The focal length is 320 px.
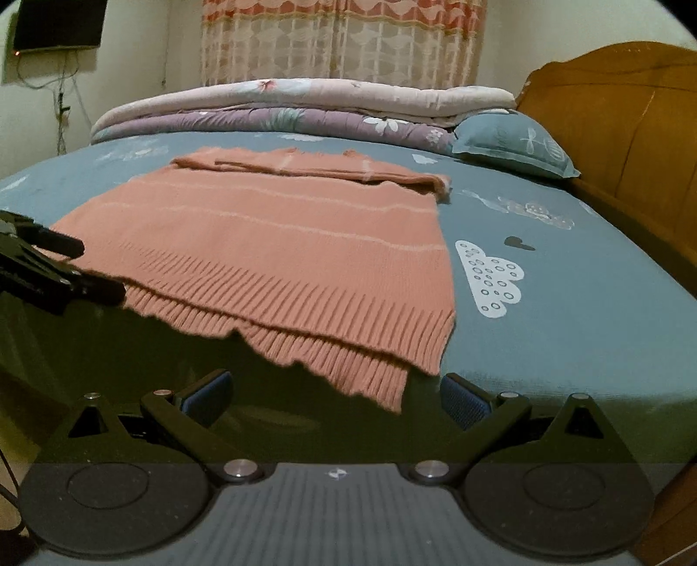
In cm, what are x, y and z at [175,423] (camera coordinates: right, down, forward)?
(-4.1, 3.2, 7.1)

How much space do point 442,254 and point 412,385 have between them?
139mm

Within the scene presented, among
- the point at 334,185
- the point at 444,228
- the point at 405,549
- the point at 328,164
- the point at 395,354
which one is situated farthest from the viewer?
the point at 328,164

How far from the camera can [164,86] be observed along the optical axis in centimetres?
205.7

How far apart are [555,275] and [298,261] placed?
265 mm

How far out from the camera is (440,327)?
7.76 inches

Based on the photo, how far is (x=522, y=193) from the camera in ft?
2.132

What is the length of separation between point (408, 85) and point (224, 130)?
1.804 meters

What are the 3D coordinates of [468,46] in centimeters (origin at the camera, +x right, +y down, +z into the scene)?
(102.4, -198.4, 181.7)

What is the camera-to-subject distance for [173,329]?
187mm

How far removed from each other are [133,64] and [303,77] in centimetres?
139.4

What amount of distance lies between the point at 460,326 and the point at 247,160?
47.2 centimetres

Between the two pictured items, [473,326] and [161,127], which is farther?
[161,127]

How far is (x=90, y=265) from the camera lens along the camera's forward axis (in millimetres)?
219

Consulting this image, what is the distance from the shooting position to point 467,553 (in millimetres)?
34

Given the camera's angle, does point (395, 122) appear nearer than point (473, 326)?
No

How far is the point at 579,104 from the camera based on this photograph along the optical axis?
77.6cm

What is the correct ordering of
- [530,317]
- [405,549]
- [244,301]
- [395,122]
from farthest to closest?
[395,122] > [530,317] > [244,301] > [405,549]

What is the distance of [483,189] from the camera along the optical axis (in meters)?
0.601

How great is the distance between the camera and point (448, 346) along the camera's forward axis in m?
0.192

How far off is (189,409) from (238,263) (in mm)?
161

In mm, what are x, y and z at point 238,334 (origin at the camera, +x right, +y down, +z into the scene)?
(-58, 21, 182)

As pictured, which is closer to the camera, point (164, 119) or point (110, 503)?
point (110, 503)
